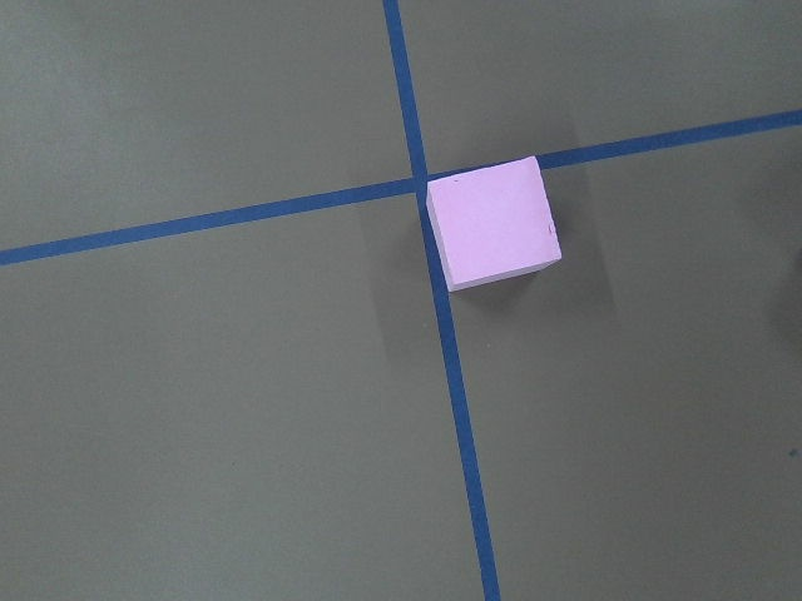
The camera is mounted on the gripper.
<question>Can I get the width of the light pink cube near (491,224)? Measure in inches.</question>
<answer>2.6 inches</answer>
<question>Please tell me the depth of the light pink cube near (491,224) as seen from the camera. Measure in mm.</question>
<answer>326 millimeters</answer>
